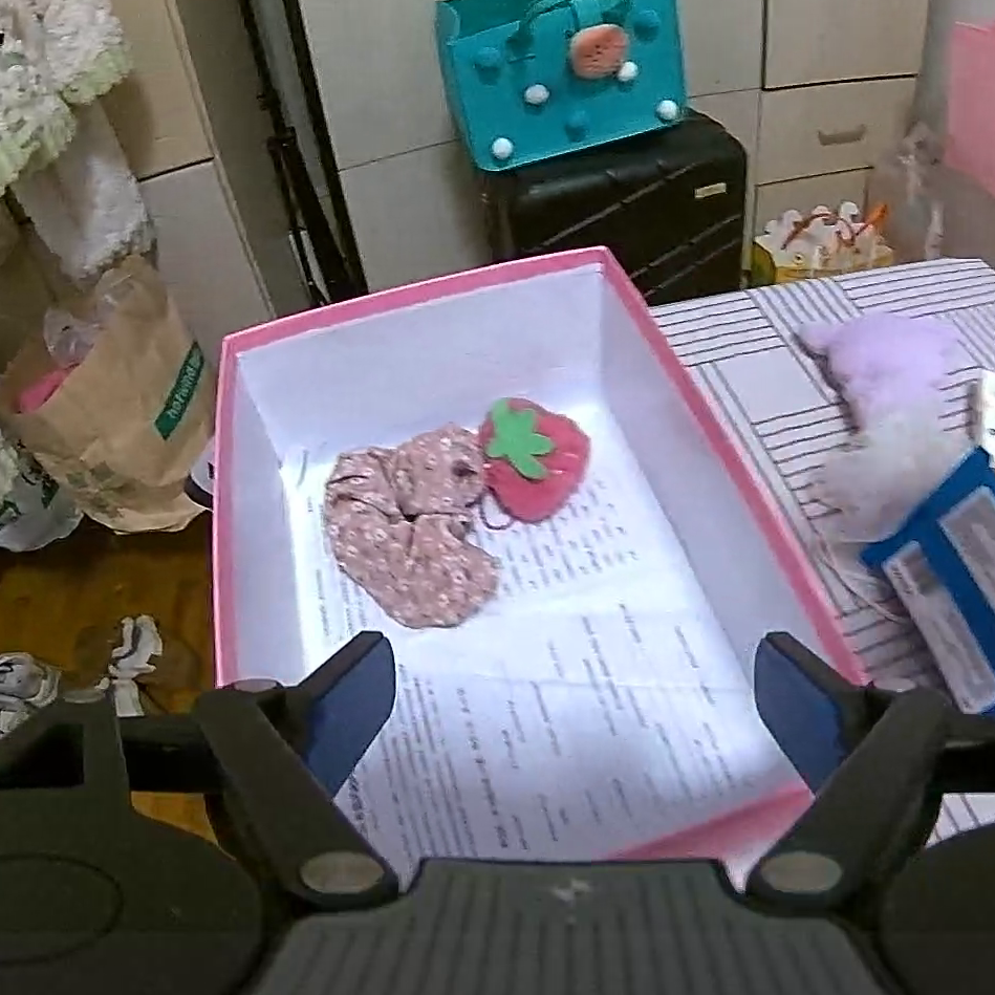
1. Which edge of the photo, right or left, is the pink box at (669, 363) farther from?
Left.
2. Is the list [the blue packet at (989, 588), the strawberry plush at (535, 457)] already sorted by image x from smallest to largest, with x growing rightward?
No.
3. Suppose the image is a map with north at the bottom. Is the floral scrunchie north of the lilac plush at (879, 363)?
Yes.
4. If the arm carries something sideways from the floral scrunchie to the white plush at (884, 473), which direction does it move across the picture, left or right?
Right.
